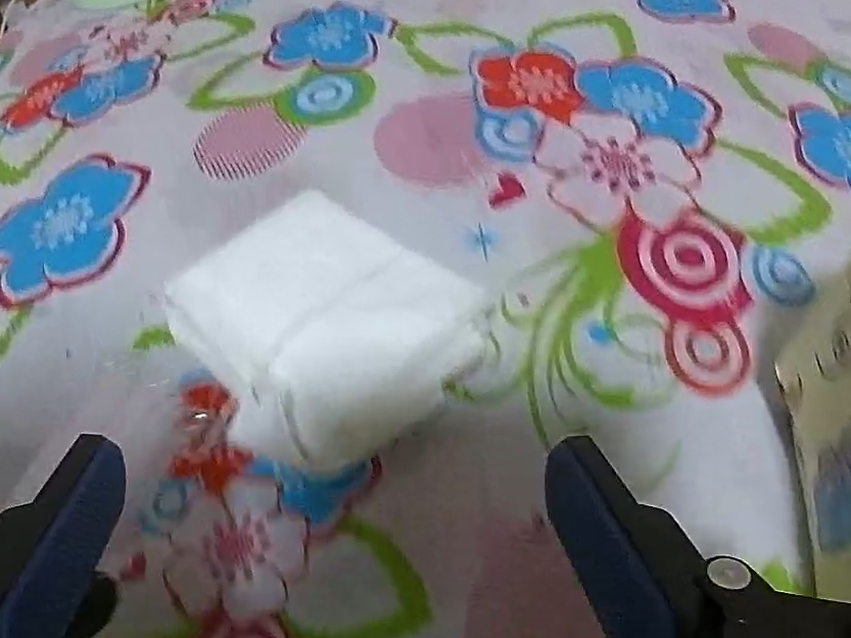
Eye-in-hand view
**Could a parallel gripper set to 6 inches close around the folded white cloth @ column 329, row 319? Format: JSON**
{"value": true}

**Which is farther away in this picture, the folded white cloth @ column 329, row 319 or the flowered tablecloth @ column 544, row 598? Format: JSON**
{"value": "folded white cloth"}

